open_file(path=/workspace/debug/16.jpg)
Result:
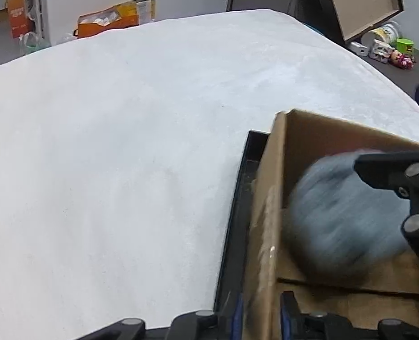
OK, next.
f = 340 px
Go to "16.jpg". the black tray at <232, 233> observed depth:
25 cm
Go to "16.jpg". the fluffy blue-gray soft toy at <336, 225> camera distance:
20 cm
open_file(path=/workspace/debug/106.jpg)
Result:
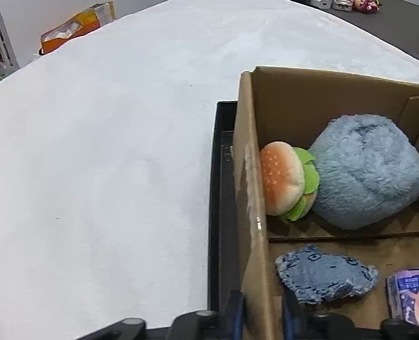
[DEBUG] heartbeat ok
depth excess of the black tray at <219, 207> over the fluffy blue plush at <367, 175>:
7 cm
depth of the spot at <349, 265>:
19 cm
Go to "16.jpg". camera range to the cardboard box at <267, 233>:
15 cm
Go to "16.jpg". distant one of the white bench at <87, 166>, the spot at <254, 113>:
The spot at <254, 113>
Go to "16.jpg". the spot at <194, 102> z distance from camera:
40 cm
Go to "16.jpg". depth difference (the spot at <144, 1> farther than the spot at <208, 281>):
109 cm
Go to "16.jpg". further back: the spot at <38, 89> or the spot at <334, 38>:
The spot at <334, 38>
